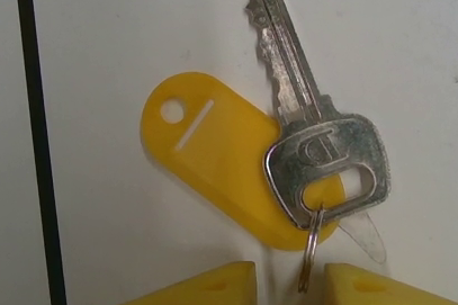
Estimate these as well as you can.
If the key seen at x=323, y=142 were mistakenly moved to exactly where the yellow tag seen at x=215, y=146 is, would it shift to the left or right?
Left.
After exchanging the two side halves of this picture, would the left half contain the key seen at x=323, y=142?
Yes.
